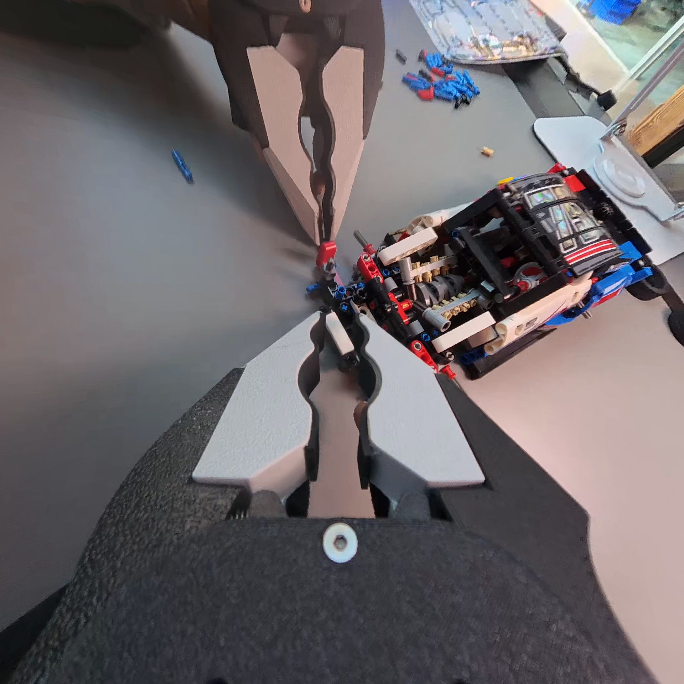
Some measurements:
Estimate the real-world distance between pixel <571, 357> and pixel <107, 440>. 319 millimetres
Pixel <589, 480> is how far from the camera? 199 millimetres
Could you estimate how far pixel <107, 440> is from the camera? 137 millimetres
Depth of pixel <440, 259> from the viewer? 188 millimetres
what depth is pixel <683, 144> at 1329 millimetres
